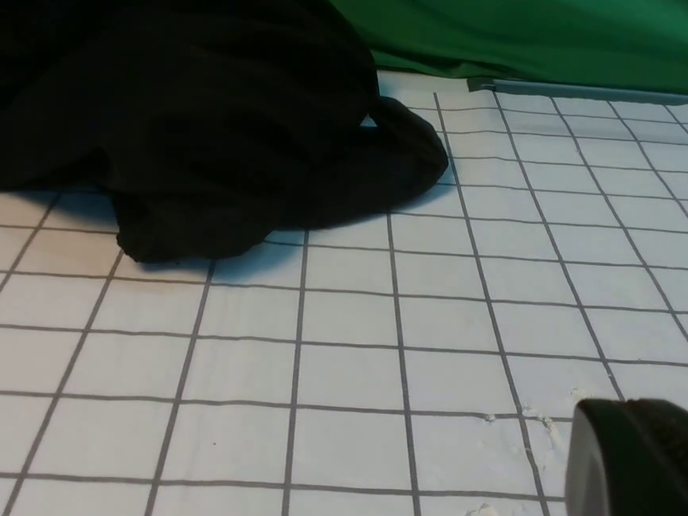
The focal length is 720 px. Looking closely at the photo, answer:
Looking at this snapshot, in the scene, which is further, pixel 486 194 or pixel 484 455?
pixel 486 194

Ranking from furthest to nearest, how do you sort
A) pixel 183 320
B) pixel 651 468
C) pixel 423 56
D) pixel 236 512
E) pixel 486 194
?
pixel 423 56
pixel 486 194
pixel 183 320
pixel 236 512
pixel 651 468

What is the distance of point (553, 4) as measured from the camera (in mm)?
581

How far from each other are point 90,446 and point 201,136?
0.147 meters

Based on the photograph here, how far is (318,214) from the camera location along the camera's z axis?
0.407m

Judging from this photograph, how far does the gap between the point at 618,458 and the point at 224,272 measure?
288 mm

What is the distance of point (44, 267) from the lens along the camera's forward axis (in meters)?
0.358

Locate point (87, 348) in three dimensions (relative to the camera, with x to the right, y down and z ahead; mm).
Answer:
(-110, 39, 314)

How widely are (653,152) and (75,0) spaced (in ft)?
1.311

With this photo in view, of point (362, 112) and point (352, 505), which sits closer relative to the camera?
point (352, 505)

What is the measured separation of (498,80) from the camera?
24.10 inches

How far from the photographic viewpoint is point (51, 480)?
0.257 metres

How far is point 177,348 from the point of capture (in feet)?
1.043

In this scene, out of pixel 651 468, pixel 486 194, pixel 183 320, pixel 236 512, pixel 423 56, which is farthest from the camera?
pixel 423 56

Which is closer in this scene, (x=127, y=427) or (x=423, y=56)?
(x=127, y=427)

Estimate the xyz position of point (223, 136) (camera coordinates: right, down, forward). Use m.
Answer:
(-0.058, -0.058, 0.346)

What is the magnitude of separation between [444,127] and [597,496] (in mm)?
460

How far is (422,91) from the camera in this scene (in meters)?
0.594

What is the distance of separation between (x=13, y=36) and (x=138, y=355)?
0.812 ft

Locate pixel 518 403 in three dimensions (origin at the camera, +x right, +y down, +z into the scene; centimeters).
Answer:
(7.5, 6.2, 30.6)

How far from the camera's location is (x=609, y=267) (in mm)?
398

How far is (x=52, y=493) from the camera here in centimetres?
25.2

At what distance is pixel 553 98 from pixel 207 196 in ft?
1.191
